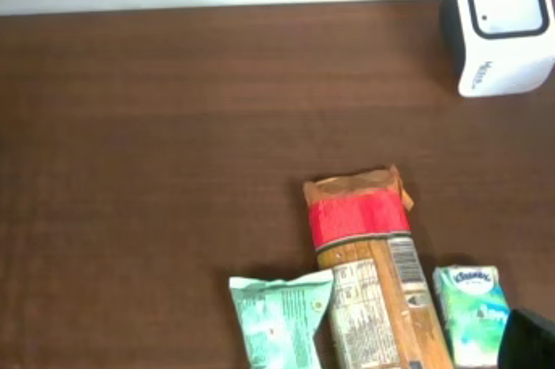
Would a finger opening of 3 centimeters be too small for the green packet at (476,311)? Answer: yep
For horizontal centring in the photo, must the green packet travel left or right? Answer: left
